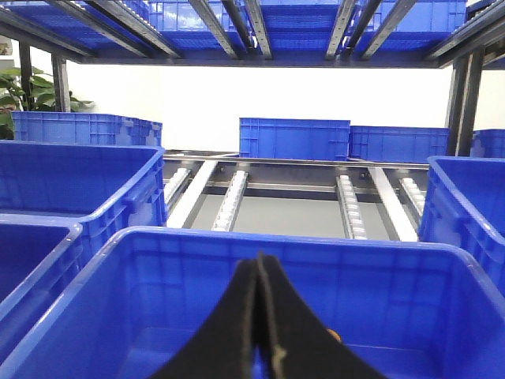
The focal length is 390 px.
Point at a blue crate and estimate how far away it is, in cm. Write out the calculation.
Location: (314, 140)
Opposite edges: (240, 138), (348, 140)
Size in pixels = √((348 - 240)² + (140 - 138)²) = 108 px
Actual size ≈ 41.7 cm
Depth = focal length · actual size / size in pixels = 390 · 41.7 / 108 = 150.6 cm
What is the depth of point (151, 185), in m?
0.727
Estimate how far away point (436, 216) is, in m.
0.699
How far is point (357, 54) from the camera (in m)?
1.982
